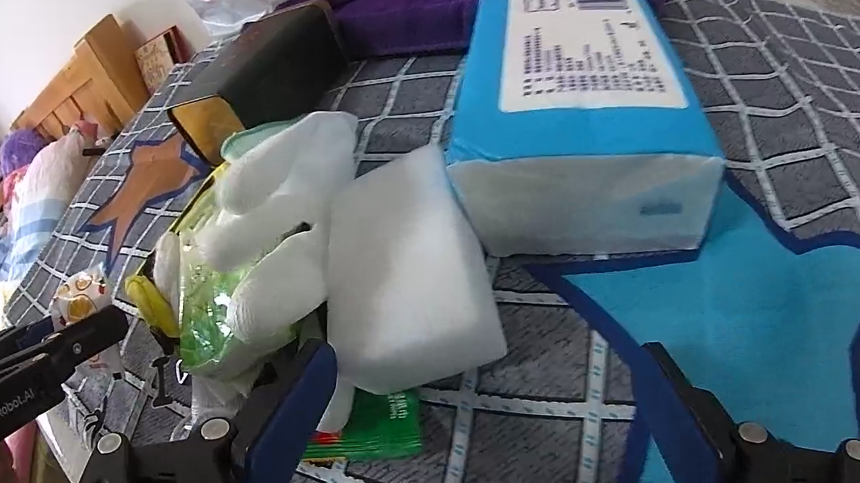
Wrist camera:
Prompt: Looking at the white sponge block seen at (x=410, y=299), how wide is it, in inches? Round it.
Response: approximately 2 in

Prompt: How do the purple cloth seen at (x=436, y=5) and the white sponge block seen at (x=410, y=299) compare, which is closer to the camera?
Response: the white sponge block

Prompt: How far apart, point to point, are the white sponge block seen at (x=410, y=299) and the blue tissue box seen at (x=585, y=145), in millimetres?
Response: approximately 70 mm

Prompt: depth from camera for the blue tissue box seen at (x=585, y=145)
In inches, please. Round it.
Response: approximately 5 in

